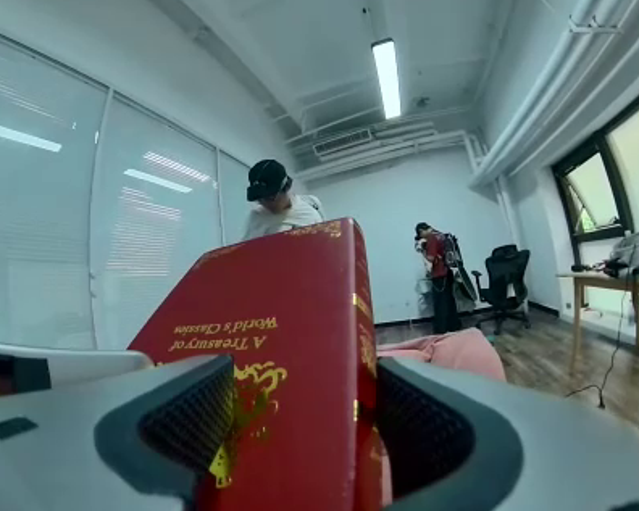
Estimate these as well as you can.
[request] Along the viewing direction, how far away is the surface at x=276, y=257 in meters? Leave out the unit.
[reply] 0.15
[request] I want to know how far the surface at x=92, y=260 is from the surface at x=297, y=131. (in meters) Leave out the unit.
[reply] 3.34
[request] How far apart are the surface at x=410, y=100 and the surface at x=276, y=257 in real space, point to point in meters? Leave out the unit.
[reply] 3.54
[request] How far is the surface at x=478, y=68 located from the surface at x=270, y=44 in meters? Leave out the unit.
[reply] 2.51
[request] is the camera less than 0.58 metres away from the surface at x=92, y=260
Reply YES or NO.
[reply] NO
